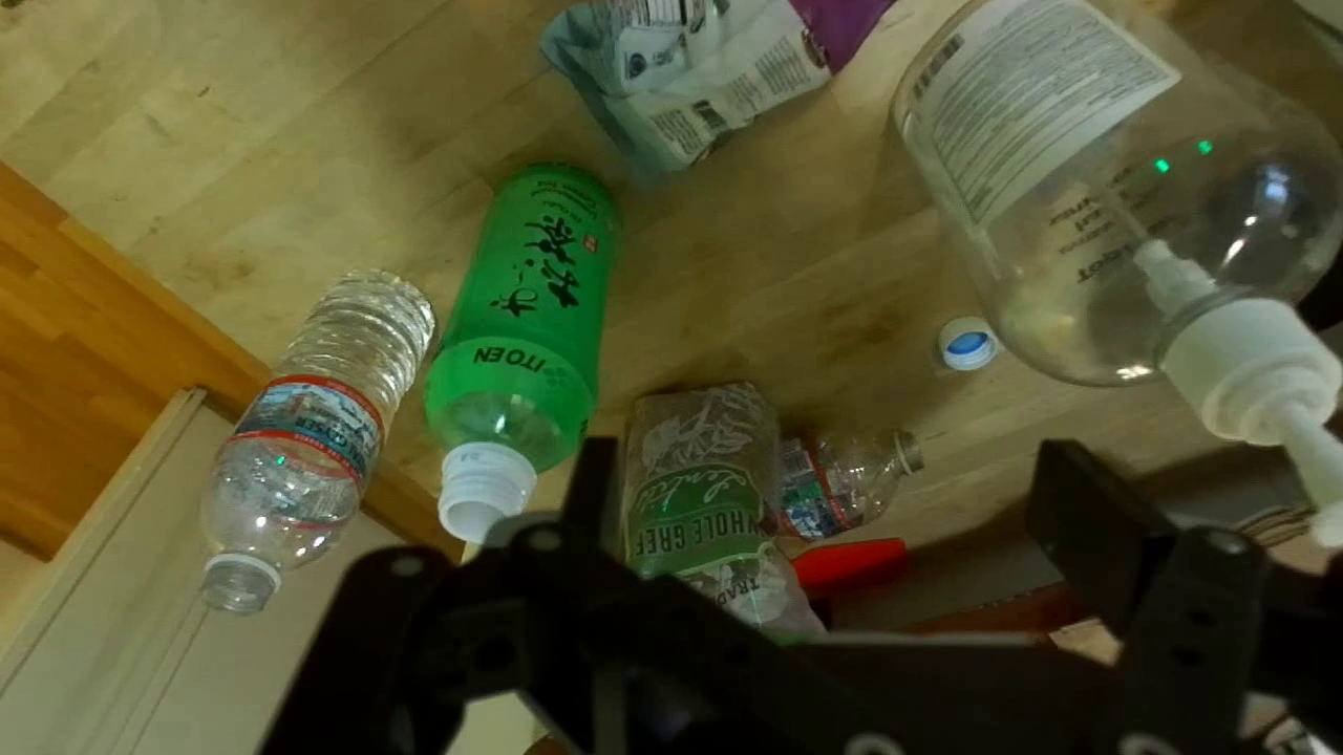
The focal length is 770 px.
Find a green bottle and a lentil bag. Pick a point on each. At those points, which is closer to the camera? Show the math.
Green bottle: pixel (526, 304), depth: about 29.1 cm
Lentil bag: pixel (702, 503), depth: about 39.2 cm
Comparison: 29.1 < 39.2
Answer: green bottle
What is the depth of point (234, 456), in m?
0.325
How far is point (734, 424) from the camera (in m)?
0.445
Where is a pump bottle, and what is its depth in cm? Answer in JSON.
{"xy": [1124, 199], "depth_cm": 20.9}
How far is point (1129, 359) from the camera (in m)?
0.215
